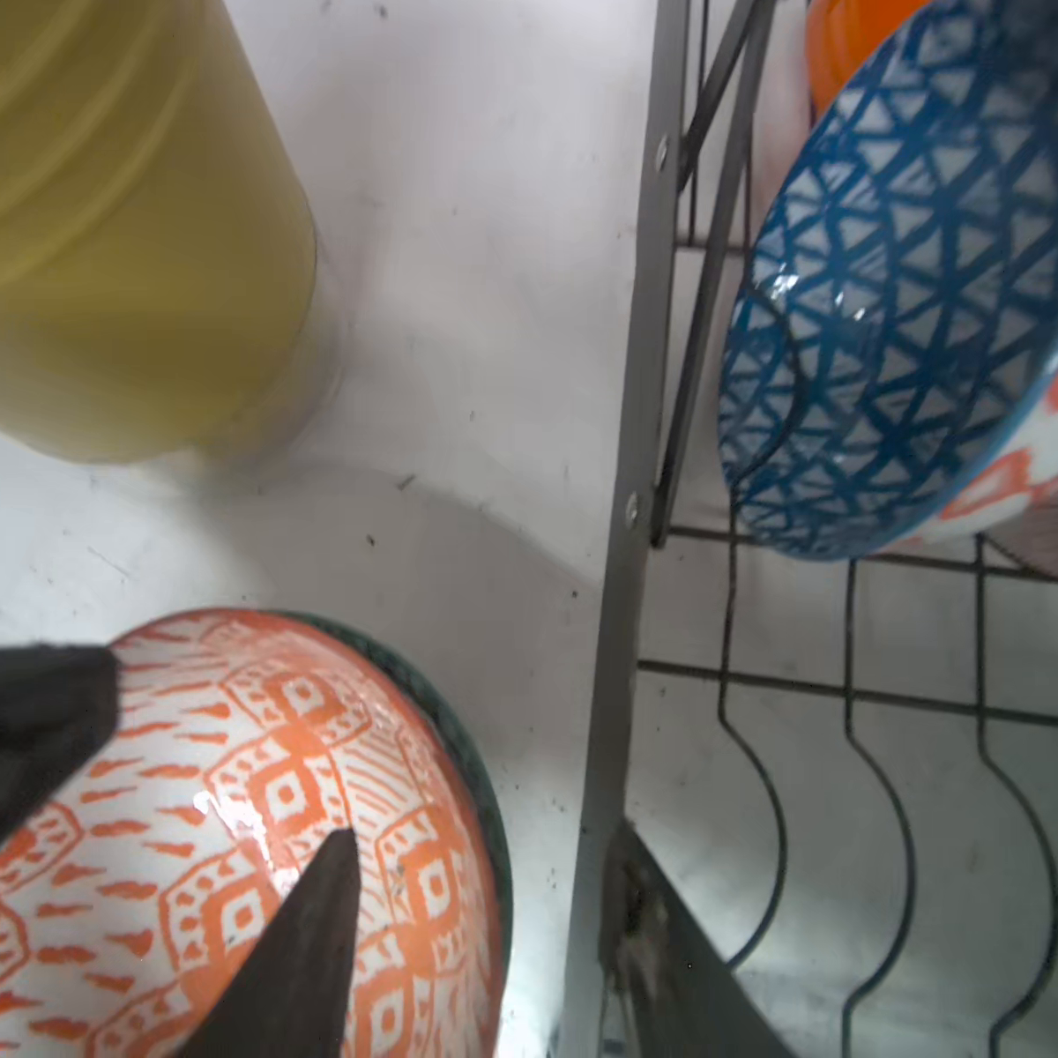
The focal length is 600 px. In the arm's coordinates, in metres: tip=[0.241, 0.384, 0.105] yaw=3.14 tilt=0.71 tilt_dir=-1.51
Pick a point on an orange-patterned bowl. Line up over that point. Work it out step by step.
Orange-patterned bowl: pixel (283, 740)
Where the gripper would land: (479, 838)
Error right in the picture ≈ -0.054 m
Error up in the picture ≈ 0.012 m
Picture right, in the arm's axes = (cos(yaw), sin(yaw)) = (cos(3.14), sin(3.14)) = (-1.000, 0.002)
Picture up, in the arm's axes = (-sin(yaw), cos(yaw)) = (-0.002, -1.000)
Move = error right · picture right + error up · picture up = -0.054 · (-1.000, 0.002) + 0.012 · (-0.002, -1.000) = (0.054, -0.012) m
Goal = tip + move = (0.241, 0.384) + (0.054, -0.012) = (0.295, 0.372) m
Distance to move = √(0.054² + (-0.012)²) = 0.055 m
Lined up before the move (within 0.02 m)? 0.055 ≥ 0.02, so no
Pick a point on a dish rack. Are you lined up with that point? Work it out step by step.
Dish rack: pixel (1046, 707)
Where the gripper would land: (479, 838)
Error right in the picture ≈ 0.164 m
Error up in the picture ≈ 0.016 m
Picture right, in the arm's axes = (cos(yaw), sin(yaw)) = (cos(3.14), sin(3.14)) = (-1.000, 0.002)
Picture up, in the arm's axes = (-sin(yaw), cos(yaw)) = (-0.002, -1.000)
Move = error right · picture right + error up · picture up = 0.164 · (-1.000, 0.002) + 0.016 · (-0.002, -1.000) = (-0.164, -0.016) m
Goal = tip + move = (0.241, 0.384) + (-0.164, -0.016) = (0.077, 0.368) m
Distance to move = √((-0.164)² + (-0.016)²) = 0.165 m
Lined up (within 0.02 m)? 0.165 ≥ 0.02, so no
